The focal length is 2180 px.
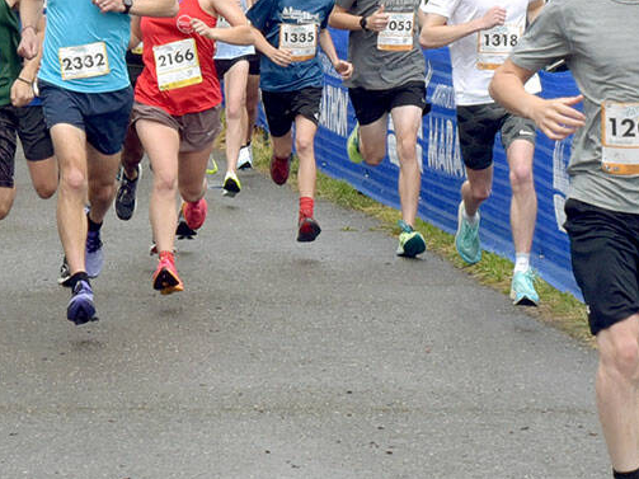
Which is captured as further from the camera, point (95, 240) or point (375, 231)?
point (375, 231)

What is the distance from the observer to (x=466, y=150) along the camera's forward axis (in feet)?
38.1

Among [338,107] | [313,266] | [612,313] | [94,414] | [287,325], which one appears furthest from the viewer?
[338,107]

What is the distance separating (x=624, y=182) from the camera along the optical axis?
6431mm

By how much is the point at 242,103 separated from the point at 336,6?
2752mm

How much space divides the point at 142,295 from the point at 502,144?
240 centimetres

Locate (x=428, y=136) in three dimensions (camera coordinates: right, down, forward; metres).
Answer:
(0.74, -0.69, 14.71)

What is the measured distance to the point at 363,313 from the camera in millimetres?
10775

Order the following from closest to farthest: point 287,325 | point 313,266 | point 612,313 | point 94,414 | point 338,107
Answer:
point 612,313 → point 94,414 → point 287,325 → point 313,266 → point 338,107

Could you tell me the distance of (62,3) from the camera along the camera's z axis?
10385mm

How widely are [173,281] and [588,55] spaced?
4.30 metres

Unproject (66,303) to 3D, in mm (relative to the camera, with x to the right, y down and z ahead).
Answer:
(-1278, 320, 11069)

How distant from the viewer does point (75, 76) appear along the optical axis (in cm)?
1036

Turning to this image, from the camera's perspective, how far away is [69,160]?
10.3m

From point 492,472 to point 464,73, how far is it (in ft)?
14.4

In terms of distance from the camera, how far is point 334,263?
497 inches

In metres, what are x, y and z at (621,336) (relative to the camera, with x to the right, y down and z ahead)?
(0.88, 0.28, 6.32)

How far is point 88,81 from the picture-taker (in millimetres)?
10396

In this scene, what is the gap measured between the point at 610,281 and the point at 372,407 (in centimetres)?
227

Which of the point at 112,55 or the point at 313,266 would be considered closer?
the point at 112,55

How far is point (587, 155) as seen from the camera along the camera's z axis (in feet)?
21.4

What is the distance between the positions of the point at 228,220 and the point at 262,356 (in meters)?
5.08

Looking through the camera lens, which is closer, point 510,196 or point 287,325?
point 287,325
